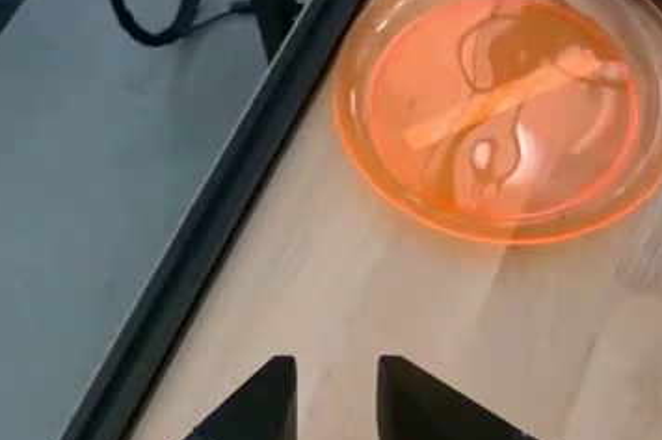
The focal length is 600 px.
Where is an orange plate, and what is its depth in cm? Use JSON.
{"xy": [506, 103], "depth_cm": 28.4}
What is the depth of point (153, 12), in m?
1.34
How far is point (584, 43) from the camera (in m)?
0.29
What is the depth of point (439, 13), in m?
0.30
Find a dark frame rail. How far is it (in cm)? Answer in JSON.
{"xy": [192, 299], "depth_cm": 26.7}
